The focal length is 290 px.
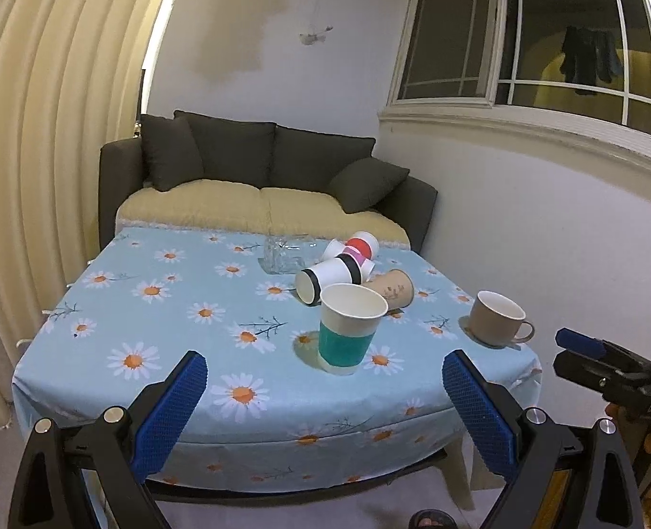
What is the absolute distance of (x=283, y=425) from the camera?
269 millimetres

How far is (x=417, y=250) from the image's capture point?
1.213m

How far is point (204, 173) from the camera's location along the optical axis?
49.73 inches

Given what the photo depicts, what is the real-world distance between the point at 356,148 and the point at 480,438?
153.5cm

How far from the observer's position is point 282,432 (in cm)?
27.1

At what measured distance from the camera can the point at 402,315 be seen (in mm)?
488

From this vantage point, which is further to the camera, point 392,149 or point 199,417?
point 392,149

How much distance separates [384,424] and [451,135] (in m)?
1.137

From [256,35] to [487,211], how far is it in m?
1.454

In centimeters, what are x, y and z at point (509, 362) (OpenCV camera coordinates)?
(30.7, 16.1, 40.3)

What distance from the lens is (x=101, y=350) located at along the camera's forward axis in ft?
0.846

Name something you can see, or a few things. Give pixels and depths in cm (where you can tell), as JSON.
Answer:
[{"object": "beige mug", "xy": [496, 324], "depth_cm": 41.5}, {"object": "table", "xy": [182, 336], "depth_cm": 32.6}, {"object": "dark sofa", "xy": [267, 182], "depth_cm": 143.5}, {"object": "clear glass", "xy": [282, 258]}, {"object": "wall", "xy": [540, 238], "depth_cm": 69.3}, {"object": "teal-banded paper cup", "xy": [349, 330], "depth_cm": 29.3}]

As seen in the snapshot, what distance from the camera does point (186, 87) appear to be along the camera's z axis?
1.257 meters

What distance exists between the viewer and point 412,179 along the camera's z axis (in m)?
1.204

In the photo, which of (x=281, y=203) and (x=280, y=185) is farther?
(x=280, y=185)

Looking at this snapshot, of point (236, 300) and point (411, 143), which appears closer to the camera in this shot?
point (236, 300)

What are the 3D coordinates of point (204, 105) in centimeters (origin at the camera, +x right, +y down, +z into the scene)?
(-65.2, -86.0, 132.6)

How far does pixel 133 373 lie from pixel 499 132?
1.147 metres
